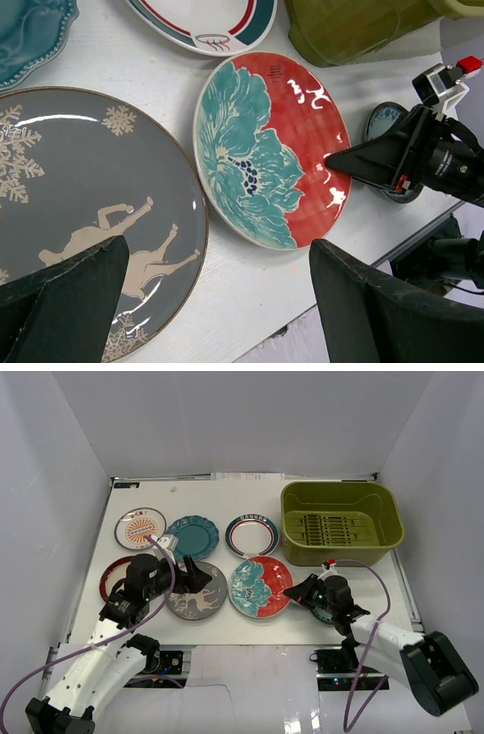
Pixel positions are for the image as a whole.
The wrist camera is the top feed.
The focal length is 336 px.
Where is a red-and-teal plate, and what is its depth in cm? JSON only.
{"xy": [269, 149], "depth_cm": 37.1}
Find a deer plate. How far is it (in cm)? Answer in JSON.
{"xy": [66, 214], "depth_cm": 26.3}
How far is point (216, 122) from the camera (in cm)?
33.0
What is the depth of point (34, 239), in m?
0.25
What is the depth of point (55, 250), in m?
0.26
